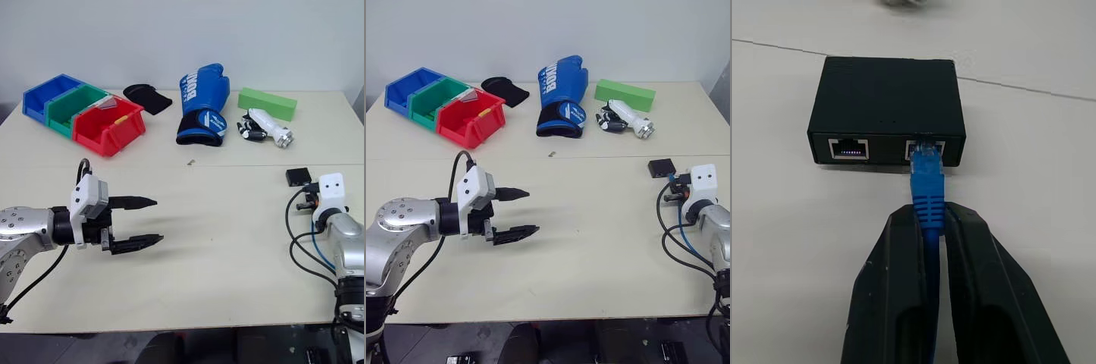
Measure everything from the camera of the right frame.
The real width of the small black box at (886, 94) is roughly 2.3 in.
